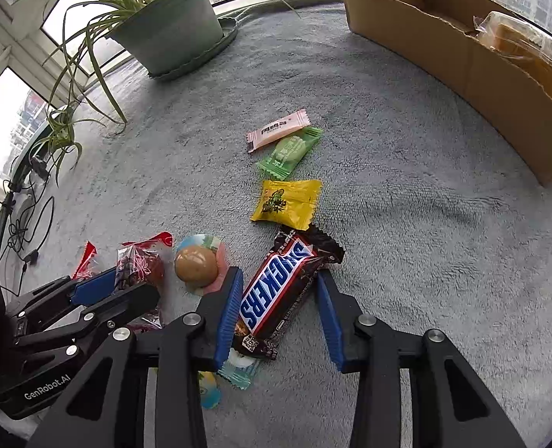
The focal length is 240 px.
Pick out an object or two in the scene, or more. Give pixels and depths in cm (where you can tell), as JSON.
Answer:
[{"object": "grey table", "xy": [410, 241], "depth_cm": 11.6}, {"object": "box", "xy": [468, 59]}, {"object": "yellow packet", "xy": [287, 202], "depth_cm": 12.8}, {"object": "wrapped cake", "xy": [537, 48]}]

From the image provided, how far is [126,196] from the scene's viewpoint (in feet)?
0.662

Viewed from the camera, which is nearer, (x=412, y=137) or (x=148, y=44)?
(x=412, y=137)

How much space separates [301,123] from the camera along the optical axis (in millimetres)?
154

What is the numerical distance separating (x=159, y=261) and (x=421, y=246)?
166 millimetres

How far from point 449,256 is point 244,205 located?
5.16 inches

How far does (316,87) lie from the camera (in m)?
0.171

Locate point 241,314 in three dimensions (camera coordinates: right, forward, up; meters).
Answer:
(-0.018, 0.116, -0.047)

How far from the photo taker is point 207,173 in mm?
174

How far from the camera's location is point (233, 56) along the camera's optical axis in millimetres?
228

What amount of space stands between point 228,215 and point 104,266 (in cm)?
14.3

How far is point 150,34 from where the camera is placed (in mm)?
178

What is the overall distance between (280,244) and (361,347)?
0.226ft

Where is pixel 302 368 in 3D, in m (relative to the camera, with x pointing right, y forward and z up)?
(0.014, 0.112, -0.079)

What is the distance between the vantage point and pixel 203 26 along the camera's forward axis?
0.207 m

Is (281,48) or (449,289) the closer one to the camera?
(449,289)

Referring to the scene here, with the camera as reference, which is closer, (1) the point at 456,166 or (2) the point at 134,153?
(1) the point at 456,166

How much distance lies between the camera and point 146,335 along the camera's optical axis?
0.231 ft
